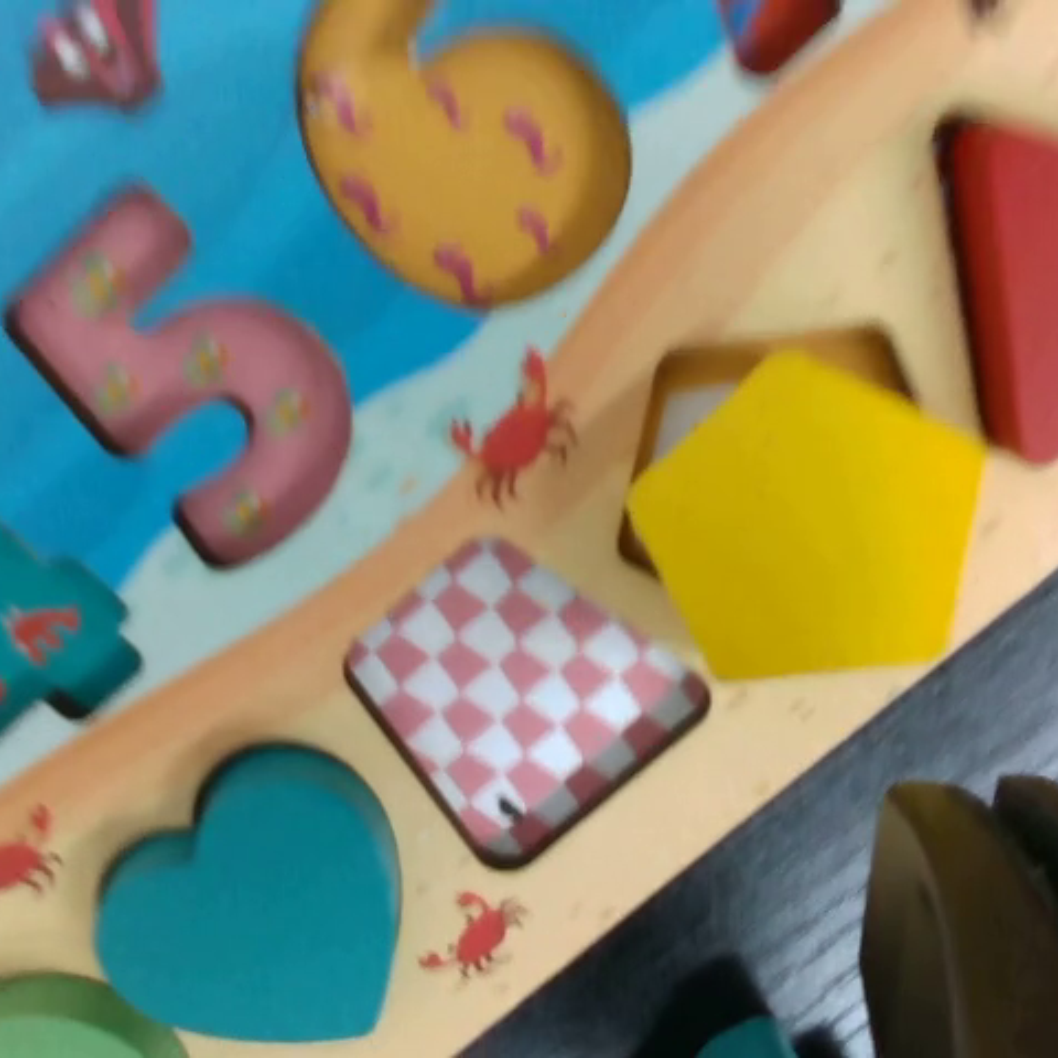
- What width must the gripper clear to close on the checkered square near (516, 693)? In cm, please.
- Probably around 2.7 cm.
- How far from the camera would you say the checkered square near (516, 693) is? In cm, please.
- Maybe 14.7 cm.
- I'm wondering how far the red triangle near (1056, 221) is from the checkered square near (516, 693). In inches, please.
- My estimate is 2.8 in.
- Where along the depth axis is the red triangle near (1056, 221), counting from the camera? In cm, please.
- I'd estimate 12.8 cm.
